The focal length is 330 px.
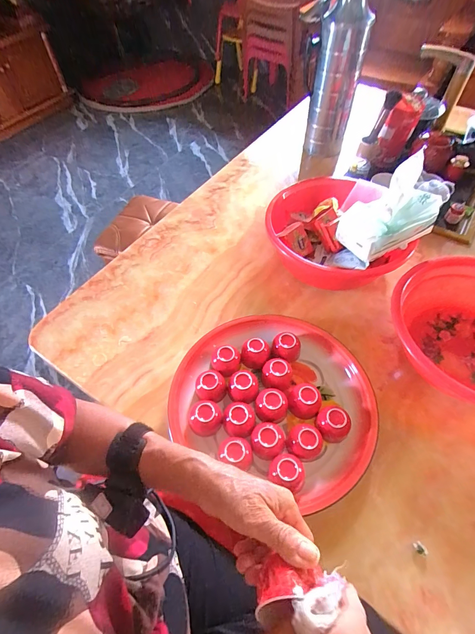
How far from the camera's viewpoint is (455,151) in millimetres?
972

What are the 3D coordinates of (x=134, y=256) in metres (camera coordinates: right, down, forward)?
(-0.250, -0.146, 0.790)

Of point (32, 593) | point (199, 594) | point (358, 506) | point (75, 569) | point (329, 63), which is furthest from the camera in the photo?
point (329, 63)

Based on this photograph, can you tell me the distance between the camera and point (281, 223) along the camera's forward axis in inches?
29.48

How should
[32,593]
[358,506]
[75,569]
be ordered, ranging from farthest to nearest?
[358,506] > [75,569] > [32,593]

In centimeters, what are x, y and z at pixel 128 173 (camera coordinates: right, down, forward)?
(-69.1, -90.6, 206.7)

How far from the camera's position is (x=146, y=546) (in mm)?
363

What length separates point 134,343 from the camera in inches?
25.57

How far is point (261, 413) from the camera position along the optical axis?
0.543 meters

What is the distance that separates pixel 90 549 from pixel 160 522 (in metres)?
0.207

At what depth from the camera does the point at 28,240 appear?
1798mm

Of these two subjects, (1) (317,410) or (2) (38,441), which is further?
(1) (317,410)

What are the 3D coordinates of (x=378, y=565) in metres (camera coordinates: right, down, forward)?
(0.192, 0.339, 0.441)

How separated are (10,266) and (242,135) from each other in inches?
64.59

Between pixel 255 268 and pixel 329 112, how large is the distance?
1.823 ft

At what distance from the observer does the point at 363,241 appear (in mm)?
610

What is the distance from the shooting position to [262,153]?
115.0 centimetres

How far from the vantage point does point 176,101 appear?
2432mm

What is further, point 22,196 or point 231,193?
point 22,196

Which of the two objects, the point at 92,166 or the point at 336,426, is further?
the point at 92,166

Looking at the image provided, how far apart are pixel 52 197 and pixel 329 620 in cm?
234.9

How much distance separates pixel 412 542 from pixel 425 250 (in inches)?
23.72

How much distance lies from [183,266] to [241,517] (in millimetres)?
594
